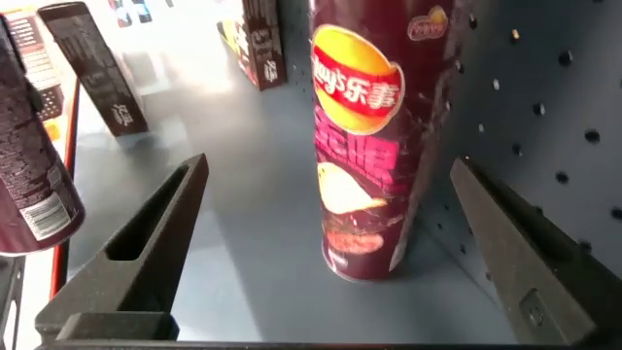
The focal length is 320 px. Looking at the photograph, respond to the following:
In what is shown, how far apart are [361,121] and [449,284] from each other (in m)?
0.166

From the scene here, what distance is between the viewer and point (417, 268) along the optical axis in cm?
25.0

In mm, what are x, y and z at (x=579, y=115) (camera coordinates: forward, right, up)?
(136, 117, 26)

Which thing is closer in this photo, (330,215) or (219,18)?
(330,215)

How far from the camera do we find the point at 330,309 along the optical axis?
235mm

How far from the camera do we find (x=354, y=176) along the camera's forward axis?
17.1 cm

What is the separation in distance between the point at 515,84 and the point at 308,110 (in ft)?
0.890

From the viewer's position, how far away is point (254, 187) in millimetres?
324

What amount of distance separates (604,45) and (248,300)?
25.0 centimetres

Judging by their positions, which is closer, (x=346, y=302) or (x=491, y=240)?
(x=491, y=240)

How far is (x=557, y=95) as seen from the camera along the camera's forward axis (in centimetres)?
14.1

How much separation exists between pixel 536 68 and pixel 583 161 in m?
0.047

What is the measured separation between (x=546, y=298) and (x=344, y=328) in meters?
0.174

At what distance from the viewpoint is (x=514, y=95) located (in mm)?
158

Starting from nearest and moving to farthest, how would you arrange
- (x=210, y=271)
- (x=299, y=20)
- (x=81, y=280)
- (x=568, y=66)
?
(x=81, y=280)
(x=568, y=66)
(x=210, y=271)
(x=299, y=20)

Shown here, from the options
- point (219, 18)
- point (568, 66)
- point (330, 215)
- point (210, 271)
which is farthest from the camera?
point (219, 18)

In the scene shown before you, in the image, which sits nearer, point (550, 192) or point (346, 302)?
point (550, 192)

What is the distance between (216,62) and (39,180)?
0.356m

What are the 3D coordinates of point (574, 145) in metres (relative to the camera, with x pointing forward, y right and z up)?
(0.142, 0.120, 0.013)

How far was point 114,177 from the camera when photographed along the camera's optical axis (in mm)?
347

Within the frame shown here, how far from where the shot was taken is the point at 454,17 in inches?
4.41

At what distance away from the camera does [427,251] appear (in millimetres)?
259

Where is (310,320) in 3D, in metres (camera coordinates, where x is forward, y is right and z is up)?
(0.231, 0.001, -0.106)
